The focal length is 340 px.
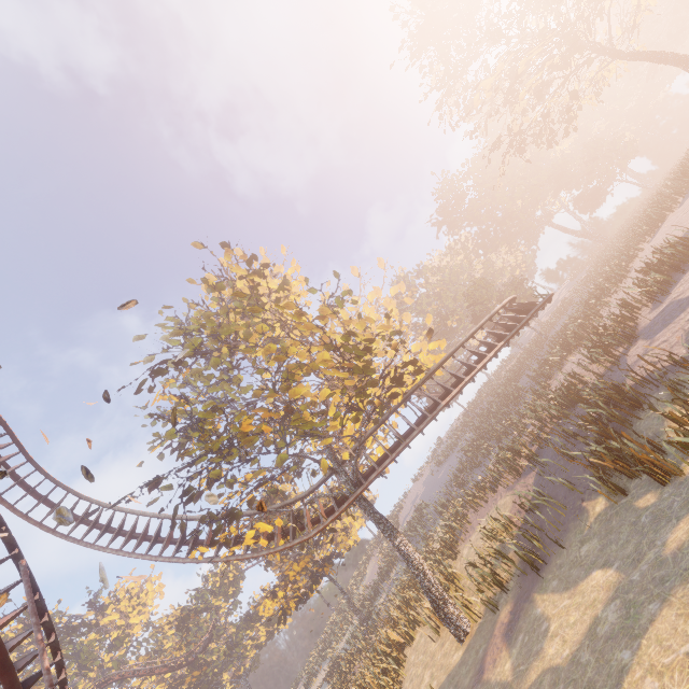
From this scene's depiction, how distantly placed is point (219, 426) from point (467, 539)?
16.6m

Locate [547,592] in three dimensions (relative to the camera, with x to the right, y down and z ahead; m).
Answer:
(5.78, 7.07, 9.82)

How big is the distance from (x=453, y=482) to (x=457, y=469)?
1829 mm

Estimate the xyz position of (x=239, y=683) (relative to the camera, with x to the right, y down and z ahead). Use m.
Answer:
(-13.85, 44.69, 45.47)

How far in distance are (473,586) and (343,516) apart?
2048 centimetres

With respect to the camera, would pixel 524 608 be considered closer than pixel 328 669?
Yes

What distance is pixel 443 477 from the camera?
152 ft

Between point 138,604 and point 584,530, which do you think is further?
point 138,604

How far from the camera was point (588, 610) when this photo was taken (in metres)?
7.37

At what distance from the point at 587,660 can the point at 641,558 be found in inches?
90.8

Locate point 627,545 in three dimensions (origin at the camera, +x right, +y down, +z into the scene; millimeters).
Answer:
(6492, 4612, 7914)

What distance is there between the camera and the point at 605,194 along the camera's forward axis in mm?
54188

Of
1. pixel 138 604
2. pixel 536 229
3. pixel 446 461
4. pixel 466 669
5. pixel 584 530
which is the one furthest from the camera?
pixel 536 229

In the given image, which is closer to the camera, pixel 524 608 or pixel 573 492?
pixel 524 608

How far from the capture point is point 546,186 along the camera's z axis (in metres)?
63.3

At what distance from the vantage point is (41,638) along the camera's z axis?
9.85 meters

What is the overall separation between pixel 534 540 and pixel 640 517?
449cm

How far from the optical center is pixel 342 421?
1482cm

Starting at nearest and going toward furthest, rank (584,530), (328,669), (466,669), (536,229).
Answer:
(584,530)
(466,669)
(328,669)
(536,229)

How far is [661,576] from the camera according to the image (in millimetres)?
6004

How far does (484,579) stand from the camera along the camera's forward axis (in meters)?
13.6

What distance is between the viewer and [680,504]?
23.4ft

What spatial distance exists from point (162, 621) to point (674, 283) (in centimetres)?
7595
